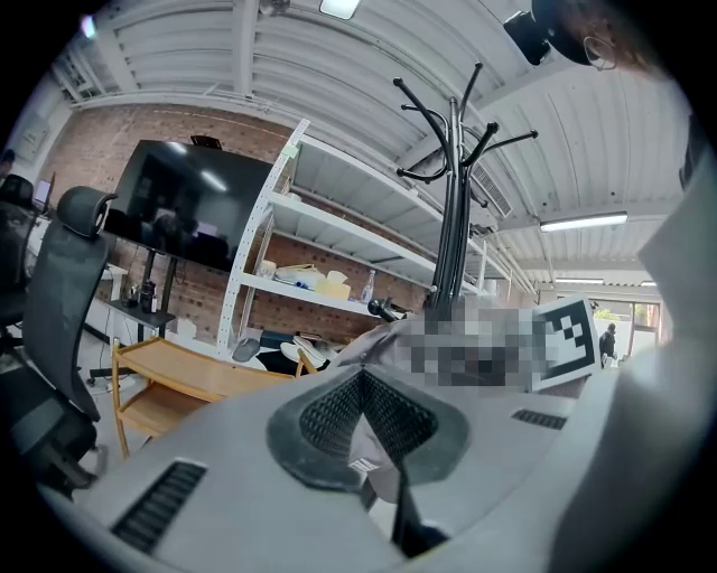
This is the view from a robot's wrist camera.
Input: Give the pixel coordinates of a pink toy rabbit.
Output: not in the image
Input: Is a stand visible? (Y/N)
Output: Y
